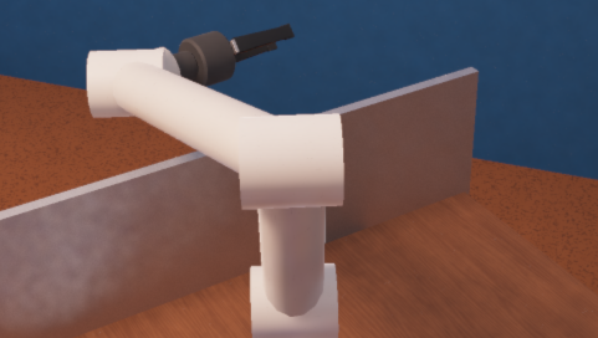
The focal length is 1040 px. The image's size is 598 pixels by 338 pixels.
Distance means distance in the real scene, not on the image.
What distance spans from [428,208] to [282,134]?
0.842 metres

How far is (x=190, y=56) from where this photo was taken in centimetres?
168.0

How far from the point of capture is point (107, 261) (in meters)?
1.629

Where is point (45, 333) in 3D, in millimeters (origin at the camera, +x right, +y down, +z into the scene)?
(-390, 253, 1634)

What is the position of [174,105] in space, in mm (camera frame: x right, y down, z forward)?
(-165, -85, 1388)

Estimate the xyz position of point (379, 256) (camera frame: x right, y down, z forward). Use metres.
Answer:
(0.141, 0.152, 1.820)

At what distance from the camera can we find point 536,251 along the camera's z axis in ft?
5.975

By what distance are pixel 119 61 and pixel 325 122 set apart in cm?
54.5

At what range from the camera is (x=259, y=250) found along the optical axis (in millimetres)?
1781

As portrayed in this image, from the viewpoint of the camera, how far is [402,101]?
1.787 metres

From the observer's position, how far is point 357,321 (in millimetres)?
1681

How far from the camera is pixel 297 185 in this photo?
114.3 cm

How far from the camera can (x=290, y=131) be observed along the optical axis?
1.148 metres

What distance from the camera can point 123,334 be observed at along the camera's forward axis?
1668mm
